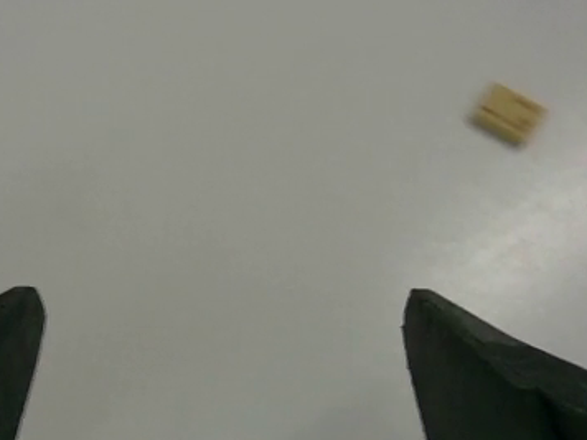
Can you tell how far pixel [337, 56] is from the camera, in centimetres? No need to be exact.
Its depth is about 39 centimetres.
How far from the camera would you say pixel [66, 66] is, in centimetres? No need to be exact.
Roughly 42 centimetres from the viewpoint.
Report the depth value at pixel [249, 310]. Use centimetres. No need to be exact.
Estimated at 36 centimetres.
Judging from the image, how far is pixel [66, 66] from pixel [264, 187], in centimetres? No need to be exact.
Around 16 centimetres.
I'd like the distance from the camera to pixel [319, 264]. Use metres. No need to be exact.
0.36 metres from the camera.
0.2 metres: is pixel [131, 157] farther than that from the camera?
yes
